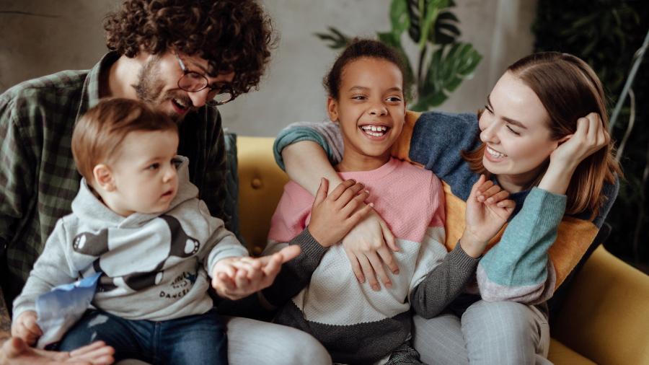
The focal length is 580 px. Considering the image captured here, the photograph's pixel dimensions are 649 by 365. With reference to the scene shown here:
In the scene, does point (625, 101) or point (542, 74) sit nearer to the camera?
point (542, 74)

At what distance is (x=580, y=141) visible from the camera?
4.33ft

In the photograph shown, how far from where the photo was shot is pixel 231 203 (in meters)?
1.73

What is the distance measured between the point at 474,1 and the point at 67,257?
2767 millimetres

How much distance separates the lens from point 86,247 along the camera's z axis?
1113 millimetres

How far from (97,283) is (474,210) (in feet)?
2.83

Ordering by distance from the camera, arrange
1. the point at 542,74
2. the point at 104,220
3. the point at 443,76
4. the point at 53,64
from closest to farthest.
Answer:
the point at 104,220
the point at 542,74
the point at 53,64
the point at 443,76

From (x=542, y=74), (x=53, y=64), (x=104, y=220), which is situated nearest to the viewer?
(x=104, y=220)

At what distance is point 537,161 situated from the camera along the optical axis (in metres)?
1.41

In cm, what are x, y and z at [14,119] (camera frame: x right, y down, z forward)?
(-66, -13, 123)

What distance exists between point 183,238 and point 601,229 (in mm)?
1260

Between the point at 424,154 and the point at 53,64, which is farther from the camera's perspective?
the point at 53,64

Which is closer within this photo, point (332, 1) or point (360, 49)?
point (360, 49)

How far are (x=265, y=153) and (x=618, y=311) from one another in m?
1.17

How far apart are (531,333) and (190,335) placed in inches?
30.5

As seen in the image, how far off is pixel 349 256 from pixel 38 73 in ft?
4.24

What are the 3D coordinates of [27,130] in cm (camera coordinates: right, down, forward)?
(-64, -11, 124)

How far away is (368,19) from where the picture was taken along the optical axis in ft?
9.81

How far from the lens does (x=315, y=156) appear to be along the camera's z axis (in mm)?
1544

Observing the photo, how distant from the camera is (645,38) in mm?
2848

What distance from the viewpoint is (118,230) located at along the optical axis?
3.70 ft

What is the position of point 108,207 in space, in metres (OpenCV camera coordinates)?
(-0.43, 0.05, 1.15)

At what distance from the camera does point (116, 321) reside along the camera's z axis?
45.9 inches
